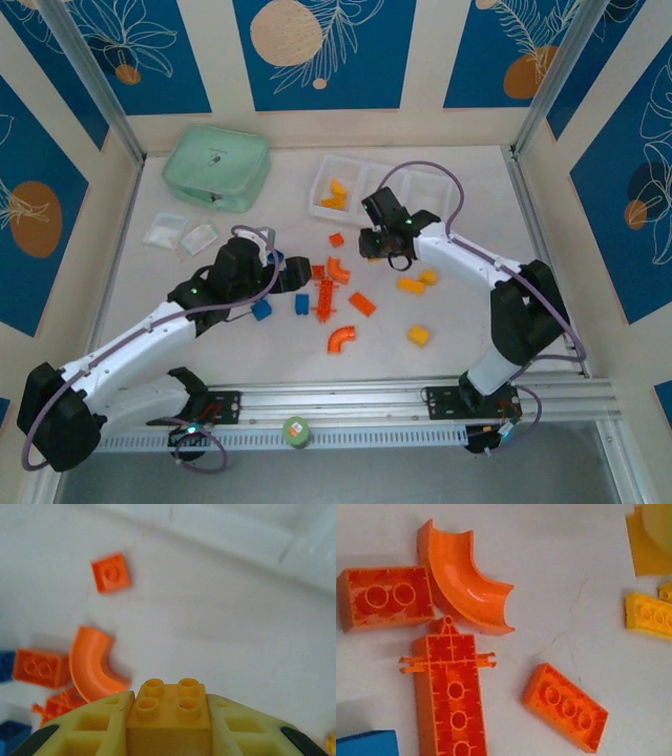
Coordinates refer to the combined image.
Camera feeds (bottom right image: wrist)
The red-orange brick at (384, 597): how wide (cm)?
3.4 cm.
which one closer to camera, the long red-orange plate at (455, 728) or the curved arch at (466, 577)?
The long red-orange plate.
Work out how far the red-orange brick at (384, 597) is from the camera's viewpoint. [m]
0.240 m.
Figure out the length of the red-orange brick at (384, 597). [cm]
5.0 cm.
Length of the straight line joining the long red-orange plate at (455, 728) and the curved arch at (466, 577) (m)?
0.093 m.
